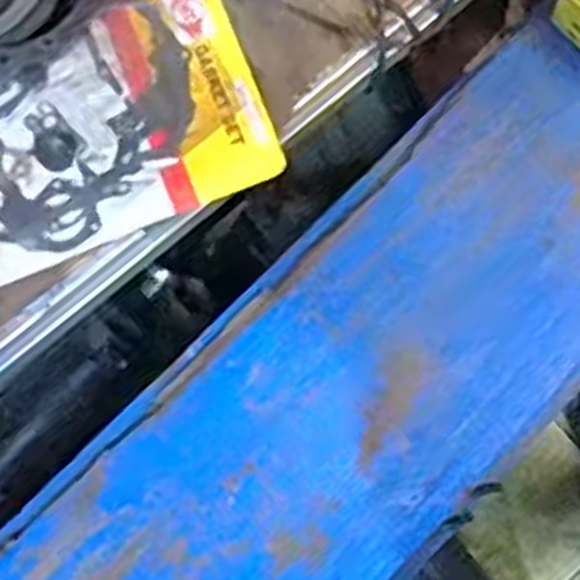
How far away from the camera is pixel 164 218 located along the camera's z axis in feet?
2.87

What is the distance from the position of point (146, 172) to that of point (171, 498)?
27.5 cm

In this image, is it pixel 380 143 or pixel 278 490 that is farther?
pixel 380 143

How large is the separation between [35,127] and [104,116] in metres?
0.06

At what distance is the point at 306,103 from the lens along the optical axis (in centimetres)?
89.6

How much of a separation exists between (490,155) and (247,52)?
239mm

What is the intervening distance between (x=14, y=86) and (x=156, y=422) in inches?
12.70

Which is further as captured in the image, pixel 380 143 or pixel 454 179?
pixel 380 143

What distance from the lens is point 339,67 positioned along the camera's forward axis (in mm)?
901

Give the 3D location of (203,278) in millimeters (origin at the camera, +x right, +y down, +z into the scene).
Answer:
(-100, -15, 1190)

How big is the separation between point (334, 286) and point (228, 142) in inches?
6.14

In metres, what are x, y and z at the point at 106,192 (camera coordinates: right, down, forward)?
(-0.158, -0.085, 0.883)

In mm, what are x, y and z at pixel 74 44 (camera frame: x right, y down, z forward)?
(-194, -220, 908)

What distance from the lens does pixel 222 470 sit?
2.859ft

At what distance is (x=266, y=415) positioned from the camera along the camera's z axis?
2.860 ft

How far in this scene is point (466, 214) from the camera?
2.961 ft

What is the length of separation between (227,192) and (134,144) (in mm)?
93

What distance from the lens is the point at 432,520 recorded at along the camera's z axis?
34.03 inches

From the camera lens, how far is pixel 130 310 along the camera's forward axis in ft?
4.02

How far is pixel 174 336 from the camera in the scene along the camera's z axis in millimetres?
1211

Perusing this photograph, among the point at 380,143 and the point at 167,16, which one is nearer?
the point at 167,16
